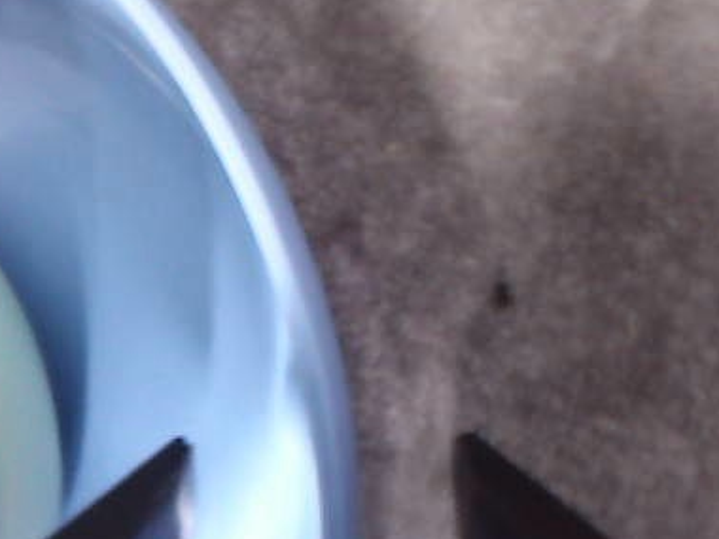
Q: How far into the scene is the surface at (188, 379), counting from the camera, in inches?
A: 5.4 inches
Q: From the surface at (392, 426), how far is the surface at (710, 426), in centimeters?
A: 4.4 centimeters
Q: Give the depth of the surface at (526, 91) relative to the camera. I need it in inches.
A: 4.4 inches
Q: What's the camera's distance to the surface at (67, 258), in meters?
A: 0.148 meters
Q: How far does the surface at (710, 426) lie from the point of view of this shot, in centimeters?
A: 10.6 centimeters
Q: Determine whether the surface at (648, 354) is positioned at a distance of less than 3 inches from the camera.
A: no
